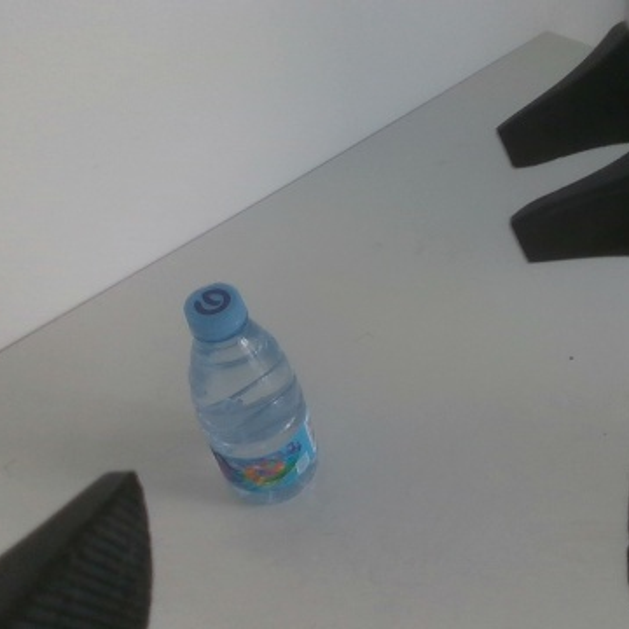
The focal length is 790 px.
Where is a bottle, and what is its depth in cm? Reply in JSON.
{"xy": [245, 392], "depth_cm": 45.0}
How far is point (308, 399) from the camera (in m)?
0.584
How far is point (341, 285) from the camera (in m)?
0.668
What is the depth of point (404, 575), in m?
0.473
